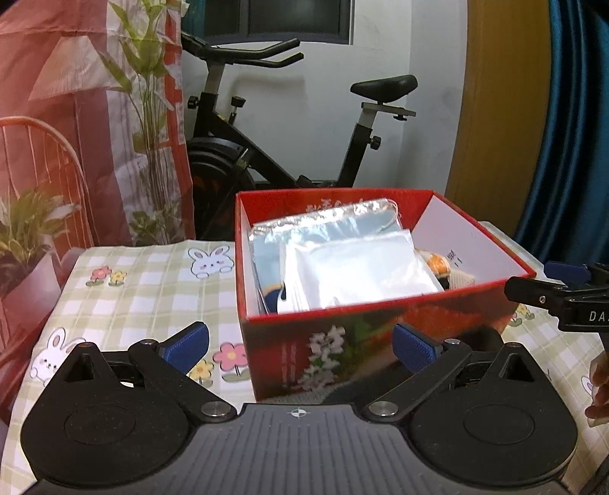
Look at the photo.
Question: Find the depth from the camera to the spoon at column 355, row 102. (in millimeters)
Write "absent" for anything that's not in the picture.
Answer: absent

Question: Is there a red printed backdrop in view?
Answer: Yes

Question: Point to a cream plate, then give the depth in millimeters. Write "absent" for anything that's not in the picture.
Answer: absent

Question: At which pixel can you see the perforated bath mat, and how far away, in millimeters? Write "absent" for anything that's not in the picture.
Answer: absent

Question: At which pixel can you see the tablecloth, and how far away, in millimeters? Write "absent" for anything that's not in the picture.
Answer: column 152, row 281, 397 mm

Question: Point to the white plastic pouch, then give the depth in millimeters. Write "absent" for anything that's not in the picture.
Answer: column 358, row 270, 261 mm

